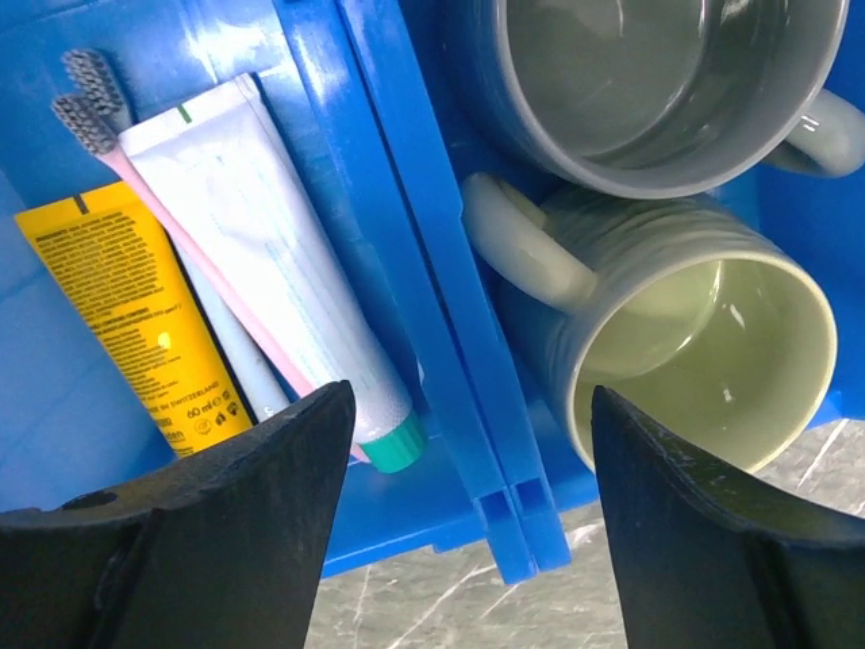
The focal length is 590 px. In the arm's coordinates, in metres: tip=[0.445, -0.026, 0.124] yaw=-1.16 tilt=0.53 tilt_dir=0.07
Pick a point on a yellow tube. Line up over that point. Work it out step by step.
Yellow tube: at (96, 235)
Going straight down, the gripper lands at: (470, 396)
Gap right in the image ≈ -0.122 m
Gap up in the image ≈ 0.024 m
Image right, in the arm's axes = (cos(yaw), sin(yaw)) = (cos(-1.16), sin(-1.16)) = (0.399, -0.917)
Image up, in the arm's axes = (-sin(yaw), cos(yaw)) = (0.917, 0.399)
Move = gap right × image right + gap up × image up = -0.122 × (0.399, -0.917) + 0.024 × (0.917, 0.399) = (-0.027, 0.121) m
Target = tip + move = (0.445, -0.026) + (-0.027, 0.121) = (0.418, 0.095) m
Distance to move = √((-0.027)² + 0.121²) = 0.124 m
Lined up to begin with (within 0.02 m)? 0.124 ≥ 0.02, so no
